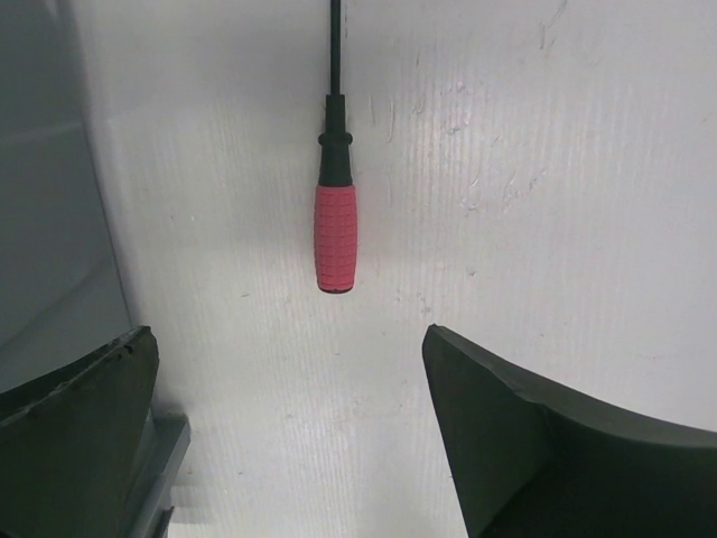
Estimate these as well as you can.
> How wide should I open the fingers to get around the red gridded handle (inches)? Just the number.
0.8
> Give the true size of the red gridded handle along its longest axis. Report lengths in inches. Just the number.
2.1
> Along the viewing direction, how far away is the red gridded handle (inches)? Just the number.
9.1
